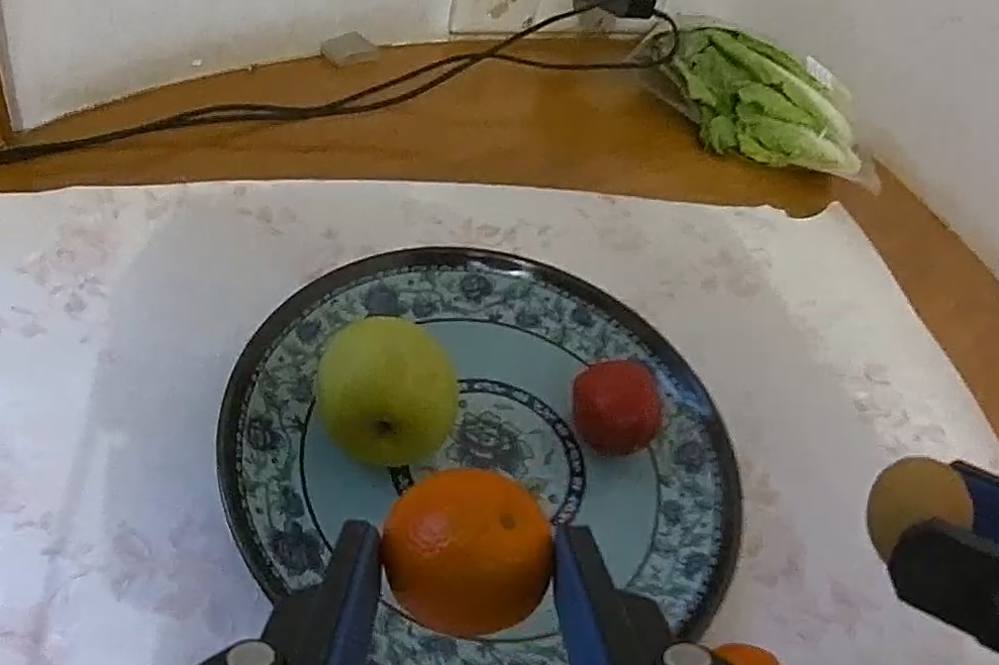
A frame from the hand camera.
**Question:** If you extend the line from the green apple through the small red fruit seen at (613, 396) beyond the small red fruit seen at (613, 396), does it keep heading right or left horizontally?
**Answer:** right

**Question:** The arm nudges the green apple directly toward the small red fruit seen at (613, 396). In which image direction does the green apple move, right or left?
**Answer:** right

